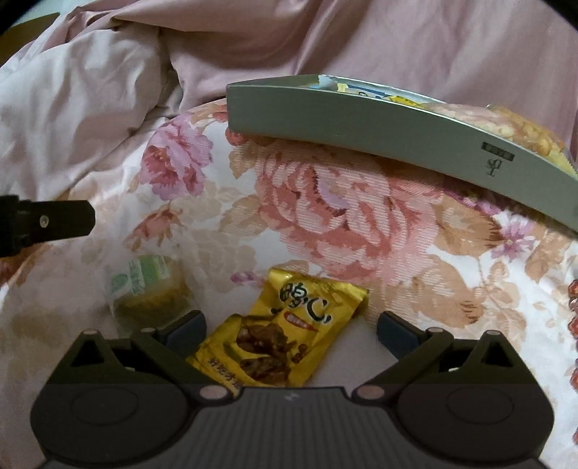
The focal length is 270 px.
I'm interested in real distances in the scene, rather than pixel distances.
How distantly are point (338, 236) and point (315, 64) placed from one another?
0.340 meters

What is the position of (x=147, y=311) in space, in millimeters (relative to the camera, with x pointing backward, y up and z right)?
(-133, -34, -81)

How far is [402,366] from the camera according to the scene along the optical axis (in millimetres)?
66

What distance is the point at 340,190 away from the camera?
0.627 feet

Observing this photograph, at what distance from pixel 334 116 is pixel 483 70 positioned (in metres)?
0.391

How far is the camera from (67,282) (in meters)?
0.156

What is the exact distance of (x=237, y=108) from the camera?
16.4 centimetres

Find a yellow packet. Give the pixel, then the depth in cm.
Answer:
(285,332), 13.8 cm

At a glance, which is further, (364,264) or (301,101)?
(364,264)

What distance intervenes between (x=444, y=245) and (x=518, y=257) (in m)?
0.068

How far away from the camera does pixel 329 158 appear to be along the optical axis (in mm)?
188

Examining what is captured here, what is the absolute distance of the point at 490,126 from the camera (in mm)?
130

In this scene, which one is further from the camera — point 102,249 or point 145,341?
point 102,249

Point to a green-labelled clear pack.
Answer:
(148, 289)

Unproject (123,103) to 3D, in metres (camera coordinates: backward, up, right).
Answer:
(-0.238, 0.176, -0.202)

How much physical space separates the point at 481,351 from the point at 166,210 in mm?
233

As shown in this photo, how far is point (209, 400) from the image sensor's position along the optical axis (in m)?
0.052

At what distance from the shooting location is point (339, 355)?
0.135m

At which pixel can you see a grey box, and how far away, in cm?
(361, 119), 13.9 cm

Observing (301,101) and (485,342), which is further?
(301,101)

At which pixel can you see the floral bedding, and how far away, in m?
(361, 231), 0.191 m
